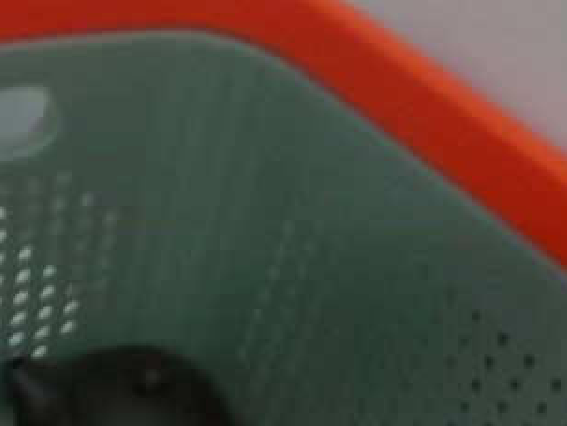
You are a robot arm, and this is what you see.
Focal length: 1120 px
Query: Checking: how far is point (414, 8) from my camera right now (centimetres)? No need to be exact.
Result: ~36 cm
Query: Checking: how far is point (315, 313) from my camera right now (centimetres)? No need to be exact.
Result: ~38 cm
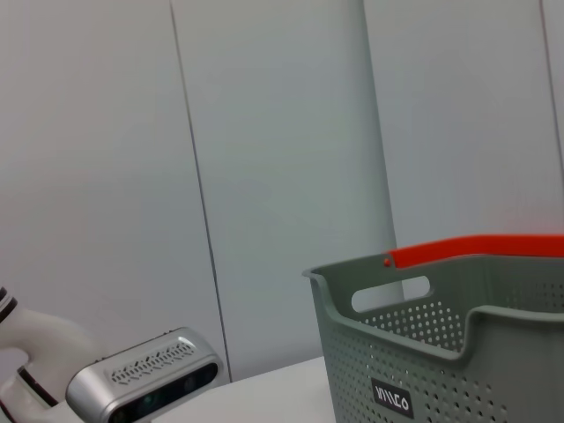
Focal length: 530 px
Query: Checking: how far is point (454, 119) from my camera right now (centimetres)? No need to be exact.
Result: ~78 cm
Query: Checking: how far is point (491, 196) from my camera right now (centimetres)? No need to be exact.
Result: ~72 cm
